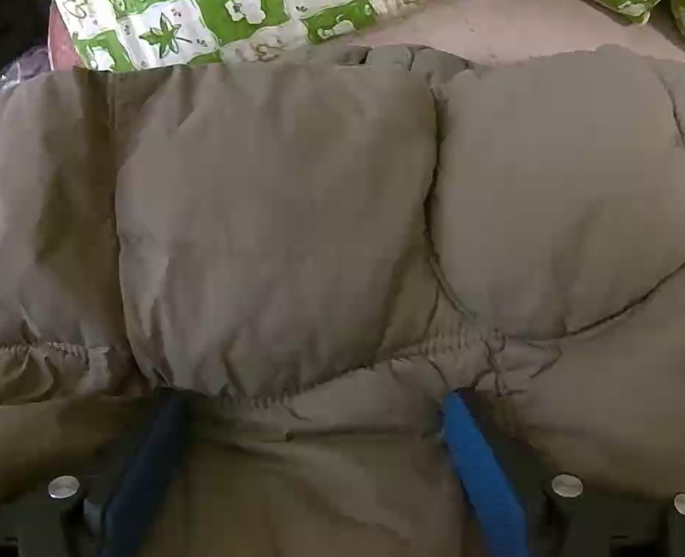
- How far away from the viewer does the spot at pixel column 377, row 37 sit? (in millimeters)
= 261
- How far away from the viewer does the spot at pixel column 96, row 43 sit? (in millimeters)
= 216
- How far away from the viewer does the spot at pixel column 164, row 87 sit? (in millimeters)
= 112
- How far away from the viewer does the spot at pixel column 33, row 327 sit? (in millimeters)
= 96
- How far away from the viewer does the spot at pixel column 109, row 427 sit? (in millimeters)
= 95
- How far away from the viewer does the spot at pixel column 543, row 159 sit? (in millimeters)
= 108
